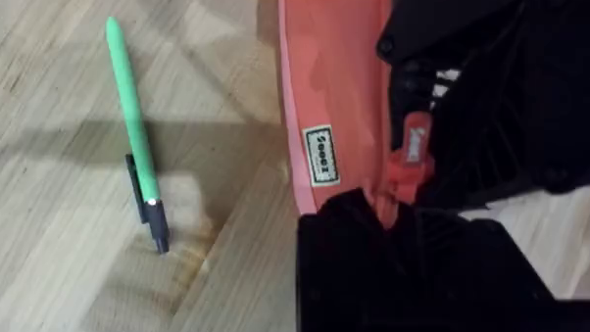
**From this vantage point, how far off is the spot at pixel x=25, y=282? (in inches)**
8 in

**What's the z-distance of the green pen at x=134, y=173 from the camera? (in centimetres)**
22 cm

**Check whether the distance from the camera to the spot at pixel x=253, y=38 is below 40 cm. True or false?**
True

